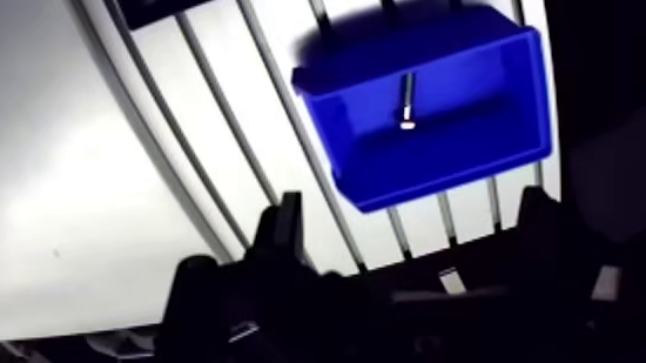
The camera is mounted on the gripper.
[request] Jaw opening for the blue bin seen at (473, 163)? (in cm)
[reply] 11.9
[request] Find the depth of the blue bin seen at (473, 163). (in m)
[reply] 0.323
